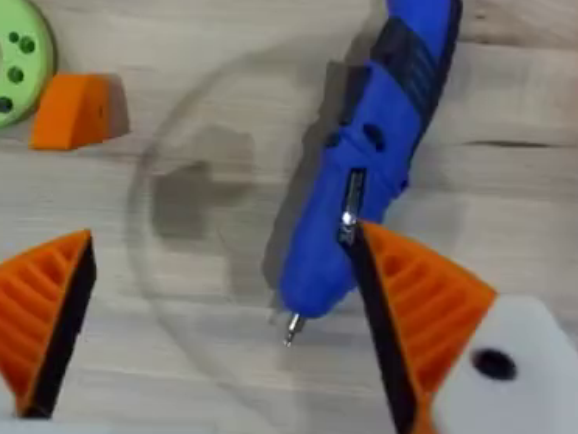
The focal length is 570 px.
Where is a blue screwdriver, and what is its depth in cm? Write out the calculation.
Location: (393, 84)
Endpoints: (323, 149), (407, 181)
Size in the image = √((407 - 323)² + (181 - 149)²) = 90 px
Actual size ≈ 5.2 cm
Depth = focal length × actual size / size in the image = 570 × 5.2 / 90 = 32.9 cm
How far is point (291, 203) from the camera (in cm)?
37.1
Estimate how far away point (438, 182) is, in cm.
36.5
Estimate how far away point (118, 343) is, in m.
0.394
